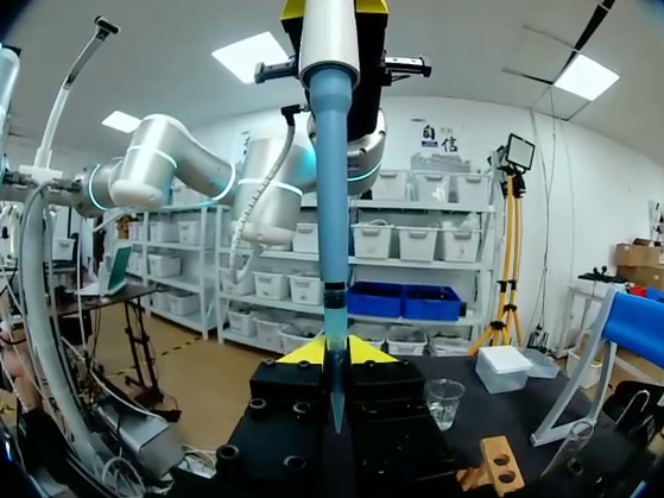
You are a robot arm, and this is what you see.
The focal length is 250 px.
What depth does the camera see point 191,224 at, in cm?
around 228.2 cm
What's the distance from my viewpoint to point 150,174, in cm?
around 34.8 cm
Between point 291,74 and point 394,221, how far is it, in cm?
around 206.4 cm
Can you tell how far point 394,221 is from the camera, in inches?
around 84.6 in
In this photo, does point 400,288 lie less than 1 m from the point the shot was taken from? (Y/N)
N
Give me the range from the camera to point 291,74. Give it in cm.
around 17.3 cm
